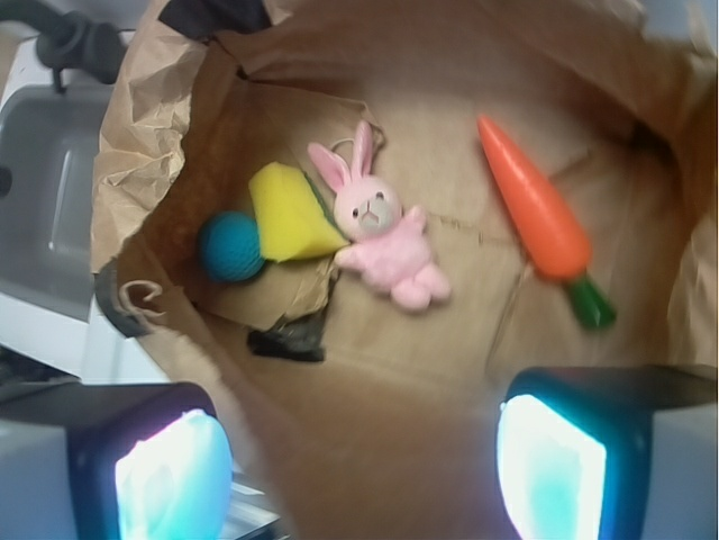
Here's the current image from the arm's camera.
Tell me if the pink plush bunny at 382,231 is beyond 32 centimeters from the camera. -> no
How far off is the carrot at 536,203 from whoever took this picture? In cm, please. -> about 19.2 centimeters
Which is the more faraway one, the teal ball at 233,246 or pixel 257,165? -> pixel 257,165
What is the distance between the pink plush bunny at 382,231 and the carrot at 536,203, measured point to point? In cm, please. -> about 8.3 centimeters
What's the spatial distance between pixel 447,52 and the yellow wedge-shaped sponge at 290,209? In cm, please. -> about 12.7 centimeters
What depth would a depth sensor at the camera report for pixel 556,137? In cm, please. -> about 21.2 centimeters
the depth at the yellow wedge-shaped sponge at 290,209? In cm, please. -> about 19.7 centimeters
